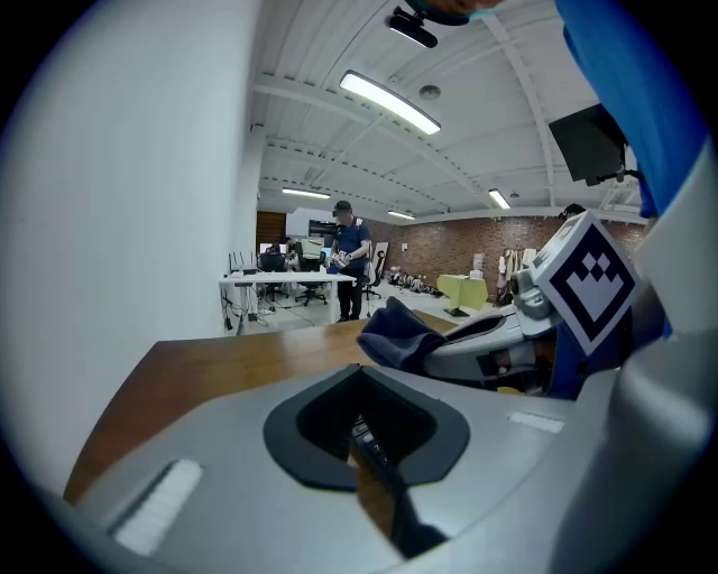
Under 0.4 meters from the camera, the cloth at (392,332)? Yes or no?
Yes

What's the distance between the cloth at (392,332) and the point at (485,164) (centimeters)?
Approximately 324.0 centimeters.

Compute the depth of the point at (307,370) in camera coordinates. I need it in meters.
0.346 meters from the camera.

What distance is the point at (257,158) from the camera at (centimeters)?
About 158.6 centimeters.

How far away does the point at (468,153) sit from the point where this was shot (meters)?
The camera is 1.815 meters from the point at (468,153).

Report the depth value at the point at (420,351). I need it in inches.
I'd estimate 5.8 inches.

